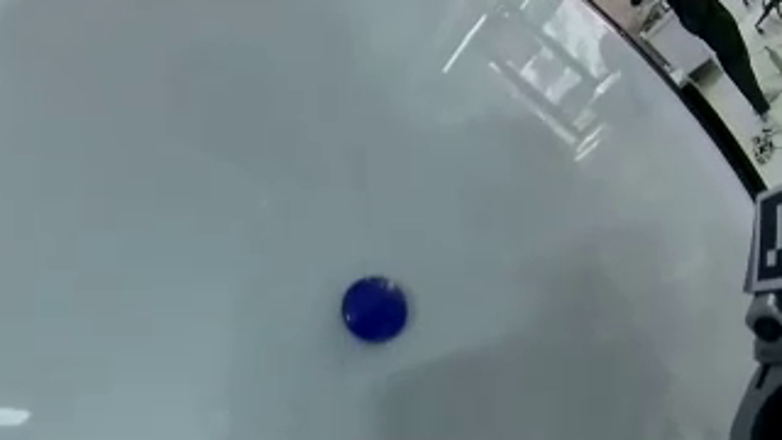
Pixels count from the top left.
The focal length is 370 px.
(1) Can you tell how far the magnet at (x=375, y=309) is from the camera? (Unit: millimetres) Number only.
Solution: 211
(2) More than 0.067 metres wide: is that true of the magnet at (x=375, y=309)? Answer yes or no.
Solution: no
